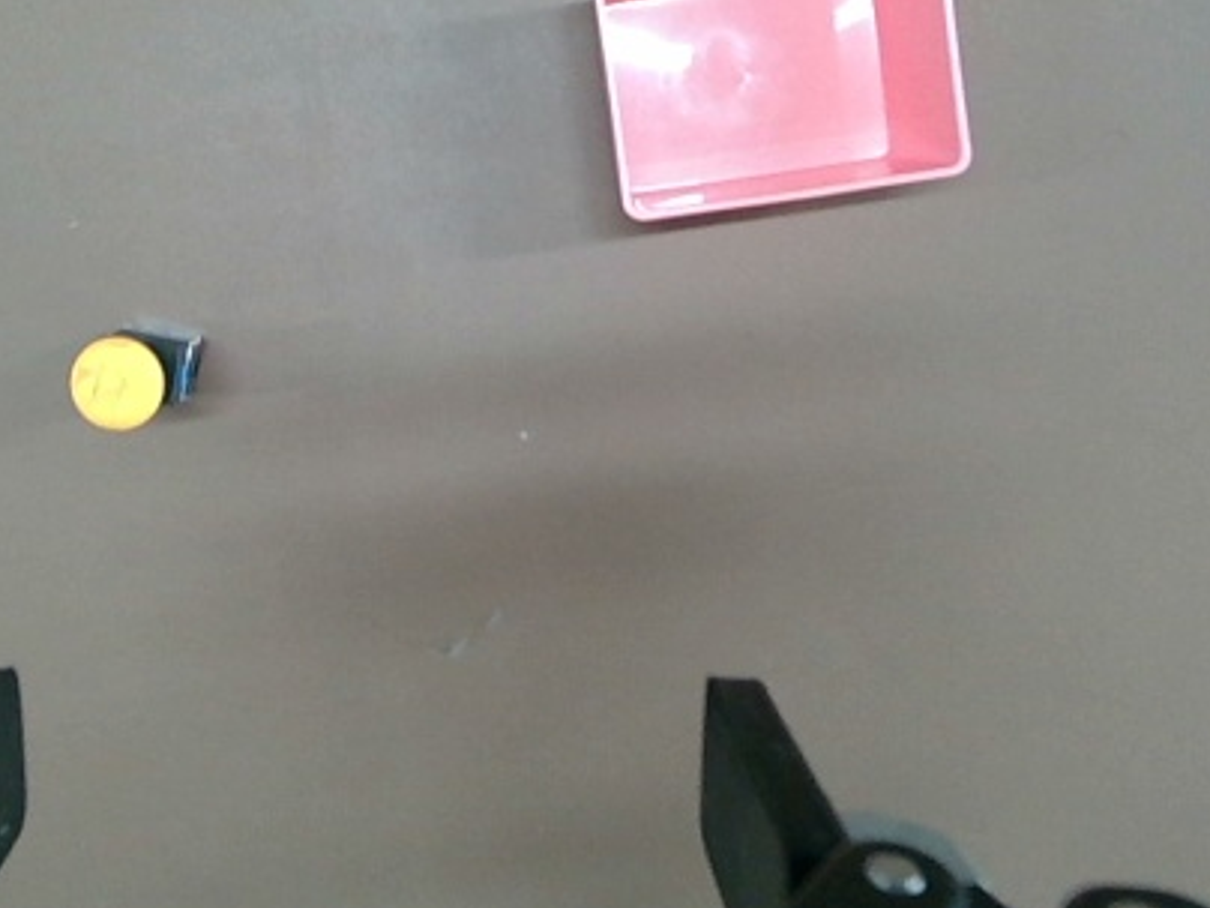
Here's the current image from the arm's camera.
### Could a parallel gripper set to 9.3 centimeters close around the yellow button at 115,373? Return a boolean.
True

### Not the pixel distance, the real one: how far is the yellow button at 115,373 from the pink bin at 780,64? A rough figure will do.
Just about 33 centimeters.

